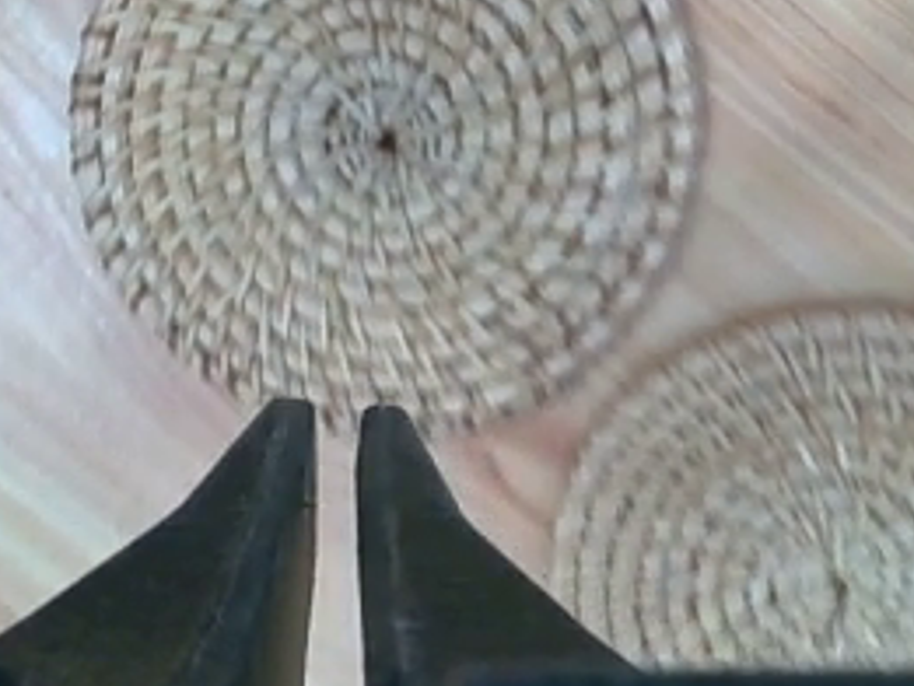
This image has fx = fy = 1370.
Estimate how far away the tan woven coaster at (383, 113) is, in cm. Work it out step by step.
True span ≈ 10.6 cm
Edge pixels: (85, 36), (684, 197)
Apparent span = √((684 − 85)² + (197 − 36)²) = 620 px
Depth = focal length × true span ÷ apparent span = 1370 × 10.6 ÷ 620 = 23.4 cm
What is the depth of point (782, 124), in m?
0.228
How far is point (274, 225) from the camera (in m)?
0.236
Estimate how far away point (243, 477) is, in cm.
11.9
